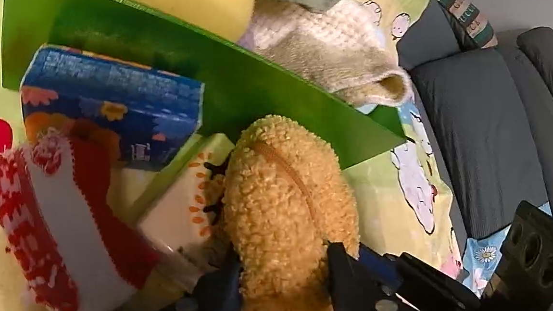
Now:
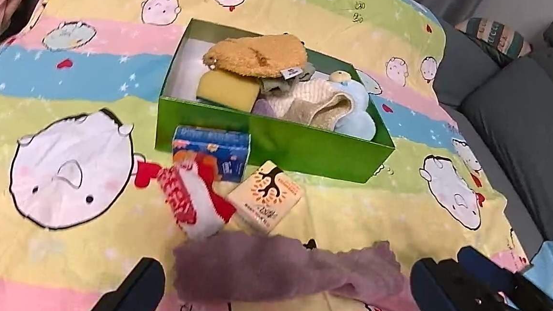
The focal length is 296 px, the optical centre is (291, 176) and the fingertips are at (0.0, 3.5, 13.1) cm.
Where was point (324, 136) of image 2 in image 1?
[334, 112]
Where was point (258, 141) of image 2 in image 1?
[211, 96]
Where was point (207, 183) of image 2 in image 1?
[97, 202]
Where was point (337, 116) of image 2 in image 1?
[378, 97]
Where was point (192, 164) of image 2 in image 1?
[61, 152]
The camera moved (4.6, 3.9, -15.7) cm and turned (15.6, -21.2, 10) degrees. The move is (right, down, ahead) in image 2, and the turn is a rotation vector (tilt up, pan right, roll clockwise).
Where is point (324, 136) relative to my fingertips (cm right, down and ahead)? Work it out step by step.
In image 1: (334, 112)
Lens distortion: small
Corrected for the turn = (334, 112) rotated by (-15.6, 21.2, -10) degrees = (449, 174)
Shift in x = 449 − 324 = 125 px
Pixels from centre = 449 − 291 = 158 px
Depth = (focal length × move right − pixels from centre × move ahead) ÷ shift = (296 × 4.6 − 158 × (-15.7)) ÷ 125 = (1361.6 − (-2480.6)) ÷ 125 = 3842.2 ÷ 125 = 30.7 cm
Right of the camera = (x − centre x) × depth ÷ focal length = (324 − 291) × 30.7 ÷ 296 = 3.4 cm
Down from the camera = (y − centre y) × depth ÷ focal length = (136 − 176) × 30.7 ÷ 296 = -4.1 cm
From the fingertips = (right, down, depth) − fingertips = (3.4, -4.1, 30.7) − (0.0, 3.5, 13.1) = (3.4, -7.6, 17.6) cm
Would closing now pinch that exact spot? no
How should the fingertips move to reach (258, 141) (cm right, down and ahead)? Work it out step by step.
In image 1: (211, 96)
Lens distortion: small
Corrected for the turn = (211, 96) rotated by (-15.6, 21.2, -10) degrees = (318, 185)
Shift in x = 318 − 258 = 60 px
Pixels from centre = 318 − 291 = 27 px
Depth = (focal length × move right − pixels from centre × move ahead) ÷ shift = (296 × 4.6 − 27 × (-15.7)) ÷ 60 = (1361.6 − (-423.9)) ÷ 60 = 1785.5 ÷ 60 = 29.8 cm
Right of the camera = (x − centre x) × depth ÷ focal length = (258 − 291) × 29.8 ÷ 296 = -3.3 cm
Down from the camera = (y − centre y) × depth ÷ focal length = (141 − 176) × 29.8 ÷ 296 = -3.5 cm
From the fingertips = (right, down, depth) − fingertips = (-3.3, -3.5, 29.8) − (0.0, 3.5, 13.1) = (-3.3, -7.0, 16.7) cm
Would closing now pinch that exact spot? no
